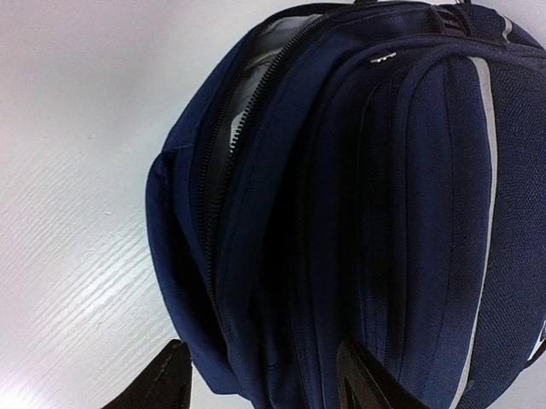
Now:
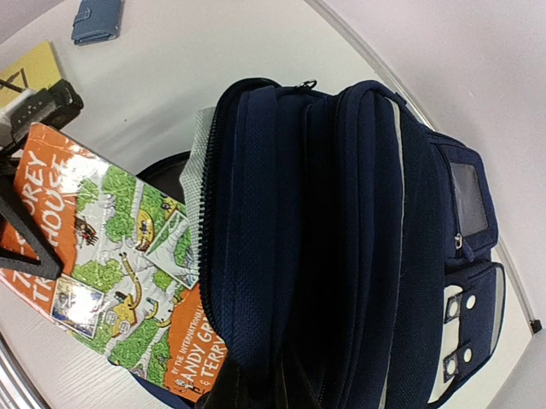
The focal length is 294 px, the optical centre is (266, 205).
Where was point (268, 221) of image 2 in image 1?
moved
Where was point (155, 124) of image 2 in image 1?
out of view
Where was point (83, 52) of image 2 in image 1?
out of view
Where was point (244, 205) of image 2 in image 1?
moved
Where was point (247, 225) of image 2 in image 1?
moved
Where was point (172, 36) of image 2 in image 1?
out of view
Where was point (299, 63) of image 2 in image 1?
out of view
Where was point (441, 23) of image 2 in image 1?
out of view
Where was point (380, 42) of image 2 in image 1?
out of view
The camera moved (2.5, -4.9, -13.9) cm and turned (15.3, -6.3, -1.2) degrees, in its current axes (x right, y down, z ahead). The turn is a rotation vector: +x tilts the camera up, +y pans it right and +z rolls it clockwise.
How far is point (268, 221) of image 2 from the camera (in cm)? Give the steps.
Match in image 1: it moved, so can't triangulate
Depth ≈ 8.1 cm
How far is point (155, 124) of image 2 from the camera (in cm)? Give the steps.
Match in image 1: out of view, so can't triangulate
Depth ≈ 35.8 cm
